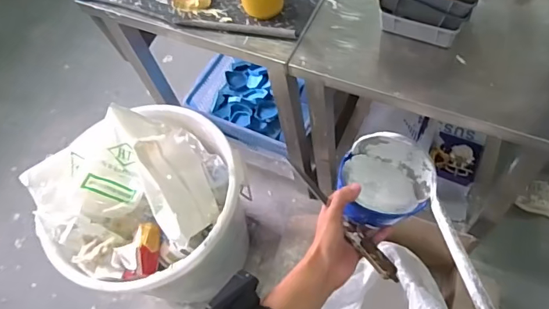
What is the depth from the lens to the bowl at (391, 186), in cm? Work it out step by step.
Opposite edges: (336, 184), (434, 184)
True span across the view ≈ 13.5 cm
Apparent span = 434 - 336 = 98 px
Focal length ≈ 440 px
Depth = focal length × true span / apparent span = 440 × 13.5 / 98 = 60.6 cm
